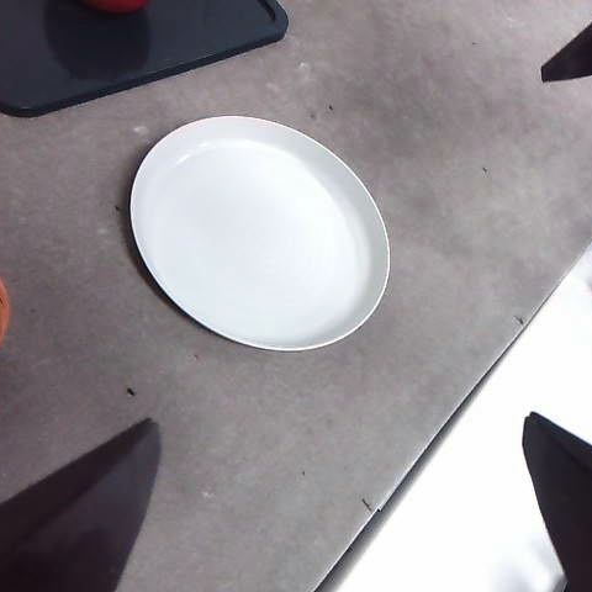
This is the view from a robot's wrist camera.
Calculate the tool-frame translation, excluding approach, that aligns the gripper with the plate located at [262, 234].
left 2.4 inches, then down 1.1 inches
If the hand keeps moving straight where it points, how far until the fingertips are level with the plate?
approximately 11.4 inches
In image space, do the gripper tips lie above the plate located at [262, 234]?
no
